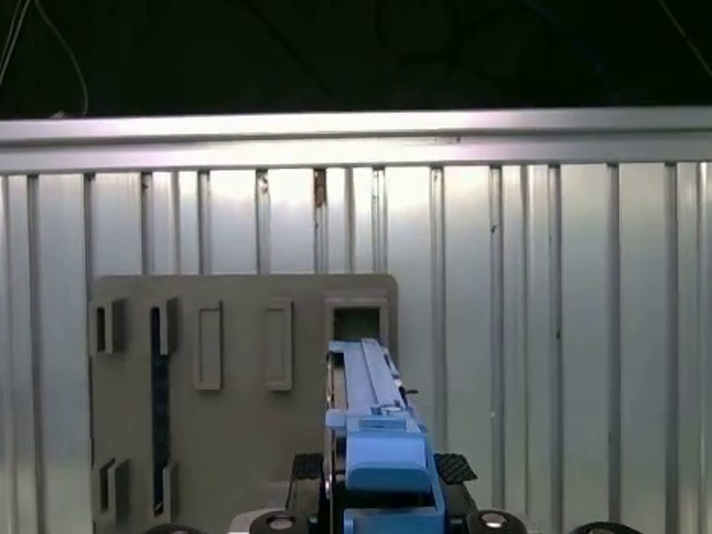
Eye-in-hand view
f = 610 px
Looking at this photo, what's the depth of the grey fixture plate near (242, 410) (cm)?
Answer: 40.9
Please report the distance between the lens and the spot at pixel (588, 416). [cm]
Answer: 42.3
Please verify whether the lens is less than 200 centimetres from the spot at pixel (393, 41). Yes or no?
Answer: Yes.
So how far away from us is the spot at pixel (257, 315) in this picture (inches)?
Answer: 16.0
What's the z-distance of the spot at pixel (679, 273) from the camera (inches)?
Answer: 16.5
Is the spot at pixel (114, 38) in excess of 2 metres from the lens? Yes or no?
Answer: No.
